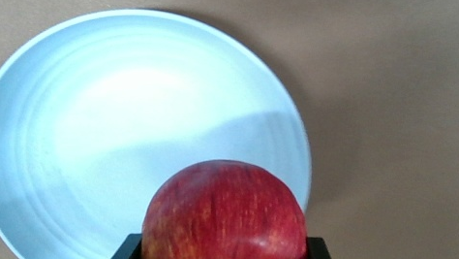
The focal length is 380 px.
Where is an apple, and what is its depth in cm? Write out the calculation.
Location: (225, 226)
Endpoints: (142, 255), (306, 255)
Size in the image = 306 - 142 = 164 px
Real size ≈ 6.1 cm
Depth = focal length × real size / size in the image = 380 × 6.1 / 164 = 14.1 cm
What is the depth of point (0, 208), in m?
0.23
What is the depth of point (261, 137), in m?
0.23
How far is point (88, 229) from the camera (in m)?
0.25
